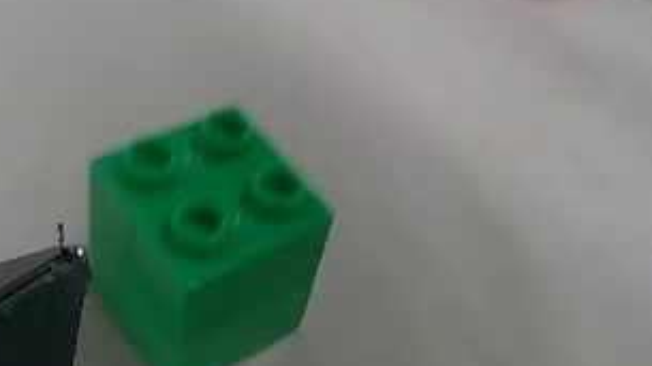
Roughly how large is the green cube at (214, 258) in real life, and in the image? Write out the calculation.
True span ≈ 4.4 cm
Endpoints: (145, 137), (265, 347)
Span in pixels = √((265 - 145)² + (347 - 137)²) = 242 px
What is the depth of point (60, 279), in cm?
9.3
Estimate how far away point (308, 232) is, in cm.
14.2
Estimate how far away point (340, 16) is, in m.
0.239
